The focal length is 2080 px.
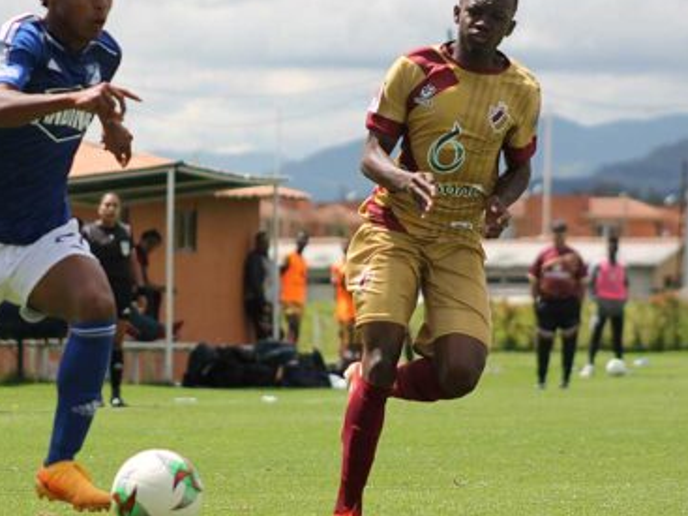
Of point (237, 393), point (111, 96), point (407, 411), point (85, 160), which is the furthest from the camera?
point (85, 160)

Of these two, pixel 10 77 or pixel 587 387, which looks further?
pixel 587 387

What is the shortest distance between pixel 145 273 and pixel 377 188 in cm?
1935

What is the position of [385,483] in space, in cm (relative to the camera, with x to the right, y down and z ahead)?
(24, 132, 1222)

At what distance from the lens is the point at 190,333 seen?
38918 mm

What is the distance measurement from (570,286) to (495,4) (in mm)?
18826

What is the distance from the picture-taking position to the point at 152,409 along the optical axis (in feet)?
70.2

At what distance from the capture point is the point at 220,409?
2158 cm

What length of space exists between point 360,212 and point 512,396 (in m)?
16.0

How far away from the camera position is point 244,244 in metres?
41.7

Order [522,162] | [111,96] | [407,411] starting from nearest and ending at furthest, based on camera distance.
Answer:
[111,96]
[522,162]
[407,411]

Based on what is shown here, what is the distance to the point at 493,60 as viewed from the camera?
9.69 meters

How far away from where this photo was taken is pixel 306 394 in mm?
25862

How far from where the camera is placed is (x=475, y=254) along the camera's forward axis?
31.8 feet

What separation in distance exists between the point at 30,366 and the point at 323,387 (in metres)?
4.16

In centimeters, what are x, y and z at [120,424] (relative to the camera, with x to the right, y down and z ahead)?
(-195, 146, 1817)

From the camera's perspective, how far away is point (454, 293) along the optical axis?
31.4 ft

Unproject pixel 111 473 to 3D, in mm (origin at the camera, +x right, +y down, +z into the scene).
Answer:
(-1423, 1321, 12721)

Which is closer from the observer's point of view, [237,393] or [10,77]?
[10,77]

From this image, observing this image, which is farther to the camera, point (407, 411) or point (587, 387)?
point (587, 387)

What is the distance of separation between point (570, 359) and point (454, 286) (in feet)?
62.6

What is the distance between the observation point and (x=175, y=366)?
31723mm

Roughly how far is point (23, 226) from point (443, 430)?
9.17 m
